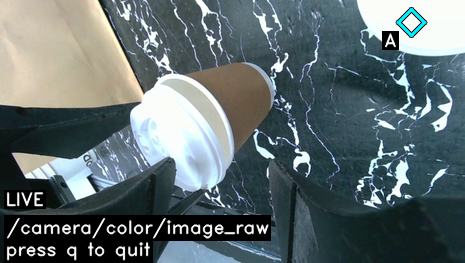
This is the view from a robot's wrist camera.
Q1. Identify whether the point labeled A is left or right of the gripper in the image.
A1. right

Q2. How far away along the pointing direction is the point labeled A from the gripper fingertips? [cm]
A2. 4 centimetres

